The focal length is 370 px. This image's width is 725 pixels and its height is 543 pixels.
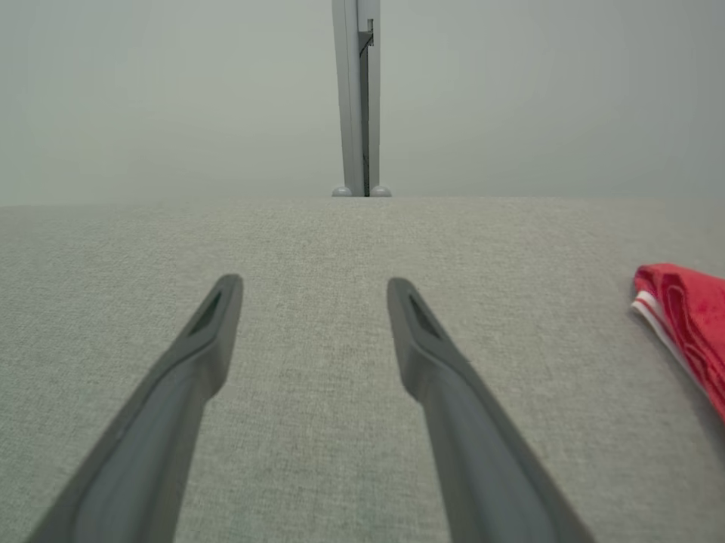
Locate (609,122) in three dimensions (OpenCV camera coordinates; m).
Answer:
(0.358, -0.218, 0.566)

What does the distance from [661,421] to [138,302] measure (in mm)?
298

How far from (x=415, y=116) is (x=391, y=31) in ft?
0.410

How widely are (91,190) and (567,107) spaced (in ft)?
2.969

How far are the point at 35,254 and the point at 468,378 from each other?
0.399 metres

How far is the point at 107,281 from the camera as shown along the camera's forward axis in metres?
0.261

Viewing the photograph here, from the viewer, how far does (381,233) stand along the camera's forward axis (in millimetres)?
310

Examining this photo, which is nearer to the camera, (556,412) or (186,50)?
(556,412)

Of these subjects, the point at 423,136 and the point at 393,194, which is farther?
the point at 393,194

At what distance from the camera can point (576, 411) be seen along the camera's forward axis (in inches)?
6.95

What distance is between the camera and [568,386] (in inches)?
7.36

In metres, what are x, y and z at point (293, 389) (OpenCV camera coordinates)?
(-0.035, 0.060, 0.184)

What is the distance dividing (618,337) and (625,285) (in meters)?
0.053

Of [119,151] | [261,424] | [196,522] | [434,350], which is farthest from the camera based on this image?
[119,151]

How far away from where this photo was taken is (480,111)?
575 millimetres

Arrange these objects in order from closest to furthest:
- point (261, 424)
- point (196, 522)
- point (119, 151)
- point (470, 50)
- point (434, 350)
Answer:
point (434, 350), point (196, 522), point (261, 424), point (470, 50), point (119, 151)

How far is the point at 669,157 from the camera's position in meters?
0.585

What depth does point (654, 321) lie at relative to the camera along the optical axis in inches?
8.36

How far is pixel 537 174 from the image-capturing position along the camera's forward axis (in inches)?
24.51

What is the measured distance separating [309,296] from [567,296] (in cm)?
16.0

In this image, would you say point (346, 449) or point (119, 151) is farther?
point (119, 151)

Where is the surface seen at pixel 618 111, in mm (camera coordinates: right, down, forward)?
(366, -230, 556)

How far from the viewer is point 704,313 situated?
0.613ft
